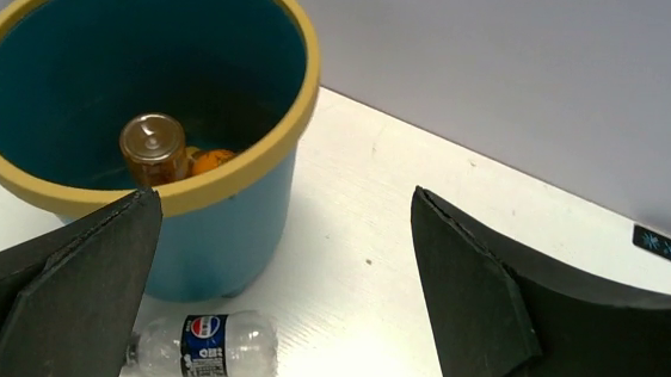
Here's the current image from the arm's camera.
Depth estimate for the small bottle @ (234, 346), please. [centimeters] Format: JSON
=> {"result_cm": 42.2}
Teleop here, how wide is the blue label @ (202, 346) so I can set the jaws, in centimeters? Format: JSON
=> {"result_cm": 4.0}
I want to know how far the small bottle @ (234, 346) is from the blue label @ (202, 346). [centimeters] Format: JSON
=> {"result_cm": 2.9}
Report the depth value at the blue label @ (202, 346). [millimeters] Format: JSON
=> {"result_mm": 420}
